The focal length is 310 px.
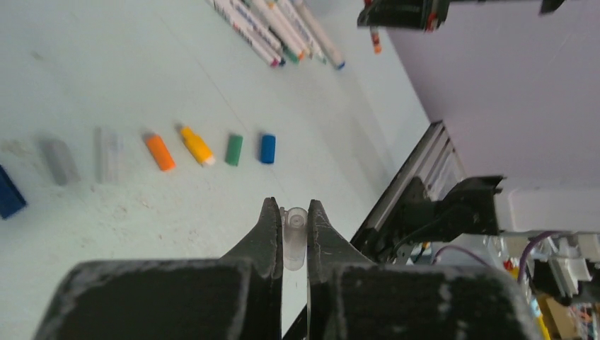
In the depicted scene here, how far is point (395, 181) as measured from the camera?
52.0 centimetres

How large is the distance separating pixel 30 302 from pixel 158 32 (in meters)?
0.24

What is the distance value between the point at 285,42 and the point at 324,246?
0.36 meters

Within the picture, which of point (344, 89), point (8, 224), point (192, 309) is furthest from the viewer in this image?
point (344, 89)

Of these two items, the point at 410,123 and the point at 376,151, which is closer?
the point at 376,151

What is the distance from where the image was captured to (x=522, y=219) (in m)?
0.35

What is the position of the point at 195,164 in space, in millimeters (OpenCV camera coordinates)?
(-100, -6, 285)

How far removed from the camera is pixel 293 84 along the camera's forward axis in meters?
0.40

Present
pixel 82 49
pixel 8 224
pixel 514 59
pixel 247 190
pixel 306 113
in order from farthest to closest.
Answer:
pixel 514 59 → pixel 306 113 → pixel 247 190 → pixel 82 49 → pixel 8 224

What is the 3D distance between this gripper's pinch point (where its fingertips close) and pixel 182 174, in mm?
165

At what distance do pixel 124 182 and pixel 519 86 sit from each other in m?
0.68

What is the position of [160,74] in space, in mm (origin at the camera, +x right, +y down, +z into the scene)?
(-131, -89, 280)

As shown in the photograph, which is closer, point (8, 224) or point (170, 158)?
point (8, 224)

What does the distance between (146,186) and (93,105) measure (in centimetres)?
7.5

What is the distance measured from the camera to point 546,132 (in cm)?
59.5

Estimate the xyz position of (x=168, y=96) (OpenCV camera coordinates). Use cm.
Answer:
(-12.4, -6.9, 28.1)

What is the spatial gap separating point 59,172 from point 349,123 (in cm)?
35.7

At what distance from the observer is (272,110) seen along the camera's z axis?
1.192 feet

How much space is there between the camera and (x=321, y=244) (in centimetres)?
9.0

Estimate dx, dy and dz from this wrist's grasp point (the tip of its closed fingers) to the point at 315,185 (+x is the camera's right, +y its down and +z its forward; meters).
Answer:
(0.019, 0.001, 0.236)

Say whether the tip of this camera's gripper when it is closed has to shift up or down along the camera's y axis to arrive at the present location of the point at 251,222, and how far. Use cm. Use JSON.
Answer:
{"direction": "down", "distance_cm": 3.5}

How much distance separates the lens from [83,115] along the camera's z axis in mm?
232

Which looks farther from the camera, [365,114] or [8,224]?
[365,114]

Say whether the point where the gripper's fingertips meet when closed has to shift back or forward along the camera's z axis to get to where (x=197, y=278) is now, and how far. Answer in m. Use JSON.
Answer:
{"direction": "back", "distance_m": 0.116}

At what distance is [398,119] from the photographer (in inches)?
22.36

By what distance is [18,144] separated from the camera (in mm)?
204

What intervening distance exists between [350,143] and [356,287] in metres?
0.43
